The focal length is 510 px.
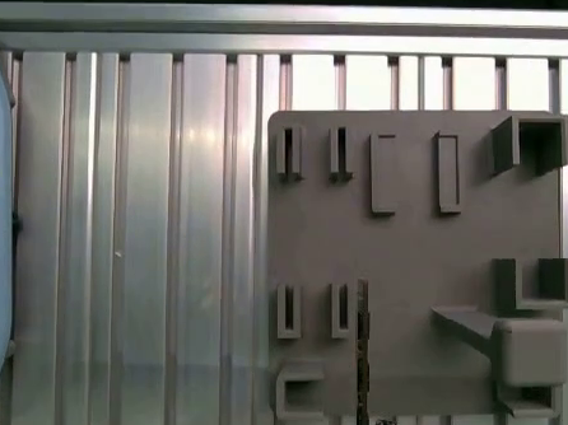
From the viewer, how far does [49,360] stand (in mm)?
368

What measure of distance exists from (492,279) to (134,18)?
0.319 meters

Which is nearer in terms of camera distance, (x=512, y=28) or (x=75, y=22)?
(x=512, y=28)

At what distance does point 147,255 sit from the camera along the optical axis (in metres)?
0.369

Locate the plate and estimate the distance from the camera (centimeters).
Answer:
(431, 252), 34.8 centimeters

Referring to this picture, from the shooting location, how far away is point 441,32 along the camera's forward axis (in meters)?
0.371

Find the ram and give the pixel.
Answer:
[362, 346]

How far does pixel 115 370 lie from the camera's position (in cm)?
36.4

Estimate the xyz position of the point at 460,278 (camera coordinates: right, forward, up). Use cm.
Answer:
(12.4, 34.4, -4.6)

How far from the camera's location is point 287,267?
35.5 centimetres

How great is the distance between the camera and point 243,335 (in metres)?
0.359

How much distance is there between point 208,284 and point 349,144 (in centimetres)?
14.0

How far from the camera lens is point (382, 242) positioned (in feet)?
1.152

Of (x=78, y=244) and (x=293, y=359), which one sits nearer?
(x=293, y=359)

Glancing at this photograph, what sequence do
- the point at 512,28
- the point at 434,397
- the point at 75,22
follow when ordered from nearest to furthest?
the point at 434,397 → the point at 512,28 → the point at 75,22

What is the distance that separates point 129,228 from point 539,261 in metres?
0.292

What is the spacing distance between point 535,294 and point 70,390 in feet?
1.102

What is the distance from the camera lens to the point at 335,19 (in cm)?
37.4

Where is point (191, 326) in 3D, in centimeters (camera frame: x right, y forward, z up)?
(-6.5, 36.2, -8.2)
